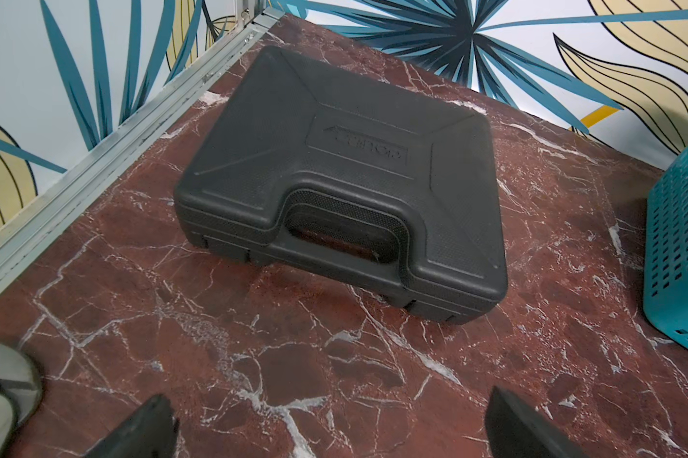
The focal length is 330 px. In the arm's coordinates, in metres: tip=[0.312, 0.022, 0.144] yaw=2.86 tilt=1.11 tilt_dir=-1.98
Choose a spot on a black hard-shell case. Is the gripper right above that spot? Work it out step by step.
Black hard-shell case: pixel (339, 184)
Spot straight below the gripper: (280, 440)
Error right in the image ≈ 0.023 m
Error up in the image ≈ 0.141 m
Image right, in the arm's axes = (cos(yaw), sin(yaw)) = (cos(2.86), sin(2.86)) = (-0.961, 0.278)
Image up, in the arm's axes = (-sin(yaw), cos(yaw)) = (-0.278, -0.961)
Move = error right × image right + error up × image up = 0.023 × (-0.961, 0.278) + 0.141 × (-0.278, -0.961) = (-0.061, -0.129) m
New position = tip + move = (0.312, 0.022) + (-0.061, -0.129) = (0.251, -0.107) m
Length of the move = √((-0.061)² + (-0.129)²) = 0.143 m
Lined up (within 0.02 m)? 0.143 ≥ 0.02, so no
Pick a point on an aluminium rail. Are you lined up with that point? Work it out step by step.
Aluminium rail: pixel (67, 184)
Spot straight below the gripper: (280, 440)
Error right in the image ≈ -0.214 m
Error up in the image ≈ 0.195 m
Image right, in the arm's axes = (cos(yaw), sin(yaw)) = (cos(2.86), sin(2.86)) = (-0.961, 0.278)
Image up, in the arm's axes = (-sin(yaw), cos(yaw)) = (-0.278, -0.961)
Move = error right × image right + error up × image up = -0.214 × (-0.961, 0.278) + 0.195 × (-0.278, -0.961) = (0.151, -0.247) m
New position = tip + move = (0.312, 0.022) + (0.151, -0.247) = (0.463, -0.225) m
Length of the move = √(0.151² + (-0.247)²) = 0.289 m
Lined up (within 0.02 m)? 0.289 ≥ 0.02, so no
